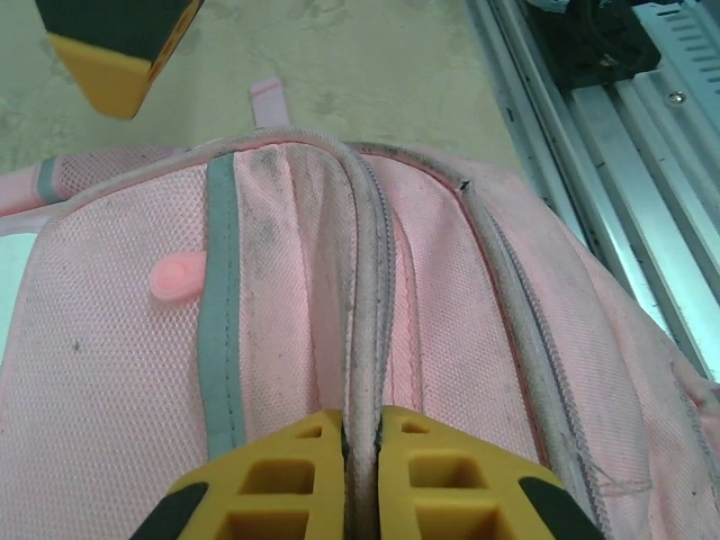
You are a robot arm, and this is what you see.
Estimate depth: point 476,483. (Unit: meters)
0.067
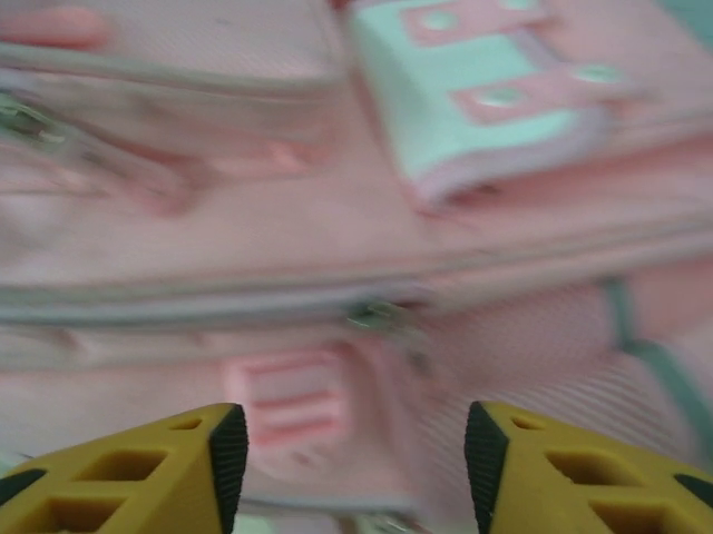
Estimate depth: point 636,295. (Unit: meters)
0.136
